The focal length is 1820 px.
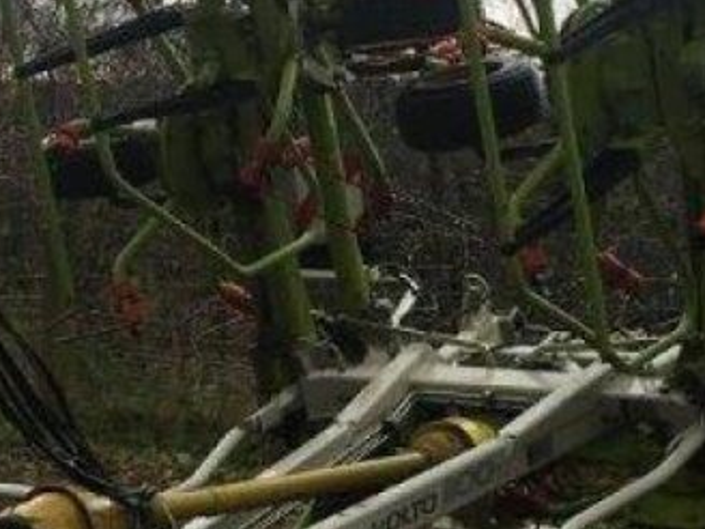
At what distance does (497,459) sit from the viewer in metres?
4.98

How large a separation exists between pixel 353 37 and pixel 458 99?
18.3 inches

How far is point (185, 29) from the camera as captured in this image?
5.87 metres

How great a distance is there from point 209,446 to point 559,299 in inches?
101

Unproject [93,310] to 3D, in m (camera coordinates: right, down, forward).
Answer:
(-1.78, 0.32, 12.55)

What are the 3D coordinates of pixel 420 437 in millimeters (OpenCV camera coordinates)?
(190, 485, 5101)

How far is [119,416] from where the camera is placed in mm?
11979

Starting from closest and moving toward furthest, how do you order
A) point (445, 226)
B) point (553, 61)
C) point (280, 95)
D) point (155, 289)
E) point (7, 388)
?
point (7, 388)
point (553, 61)
point (280, 95)
point (445, 226)
point (155, 289)

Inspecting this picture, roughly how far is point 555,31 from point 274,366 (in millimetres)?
1901

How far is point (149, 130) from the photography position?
6.05 meters

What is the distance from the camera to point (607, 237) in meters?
9.68

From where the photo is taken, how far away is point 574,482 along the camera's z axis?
667 cm

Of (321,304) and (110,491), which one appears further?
(321,304)

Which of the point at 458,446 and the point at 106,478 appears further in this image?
the point at 458,446

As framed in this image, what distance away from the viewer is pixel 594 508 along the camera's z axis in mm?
4935

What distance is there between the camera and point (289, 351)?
19.8 ft

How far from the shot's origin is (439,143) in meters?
5.69

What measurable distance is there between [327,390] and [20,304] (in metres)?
7.72

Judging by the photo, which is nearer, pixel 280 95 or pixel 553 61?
pixel 553 61

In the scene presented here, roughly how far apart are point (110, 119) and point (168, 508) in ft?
6.31

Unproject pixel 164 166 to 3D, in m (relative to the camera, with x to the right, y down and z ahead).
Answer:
(-0.61, -0.32, 5.99)

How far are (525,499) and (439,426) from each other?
0.60 metres

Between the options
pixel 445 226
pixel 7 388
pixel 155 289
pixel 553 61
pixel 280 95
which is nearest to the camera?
pixel 7 388
